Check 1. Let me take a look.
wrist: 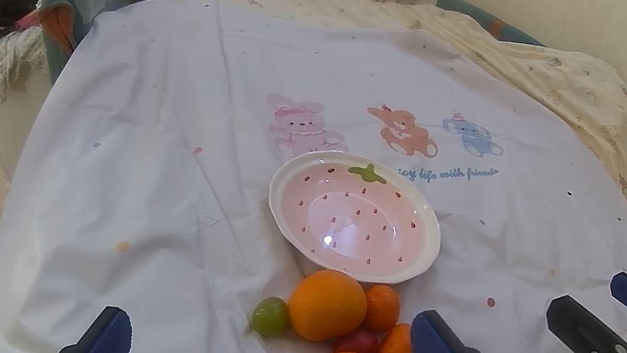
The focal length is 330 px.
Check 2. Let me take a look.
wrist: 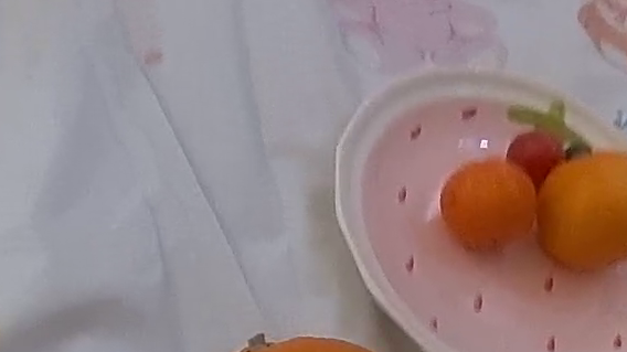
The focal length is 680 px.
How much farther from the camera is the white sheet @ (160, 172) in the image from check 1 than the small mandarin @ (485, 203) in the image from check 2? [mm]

57 mm.

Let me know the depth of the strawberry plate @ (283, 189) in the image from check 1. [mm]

About 364 mm.

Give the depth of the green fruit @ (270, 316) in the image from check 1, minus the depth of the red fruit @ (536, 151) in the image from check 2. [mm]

-77 mm.

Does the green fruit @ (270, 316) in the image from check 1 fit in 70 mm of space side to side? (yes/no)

Yes.

